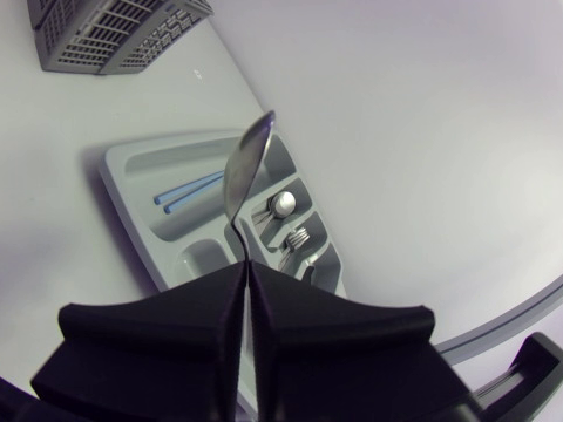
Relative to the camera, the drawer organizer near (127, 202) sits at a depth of 16 cm.
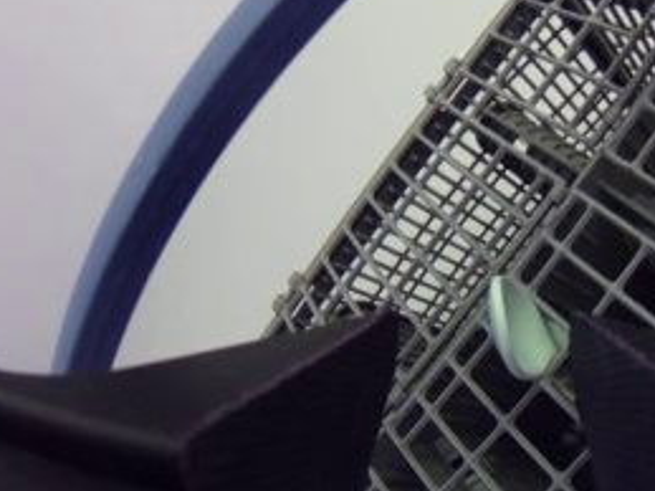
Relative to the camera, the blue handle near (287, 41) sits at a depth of 9 cm.
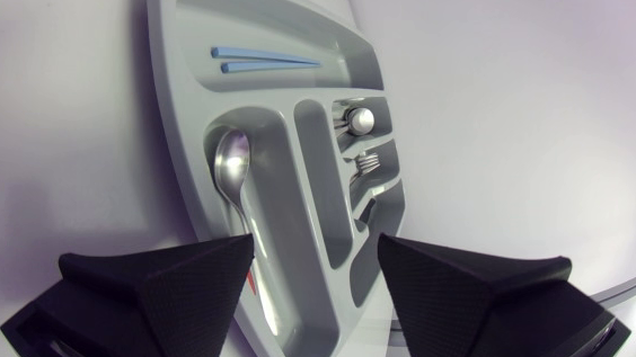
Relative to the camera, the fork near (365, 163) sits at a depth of 37 cm.
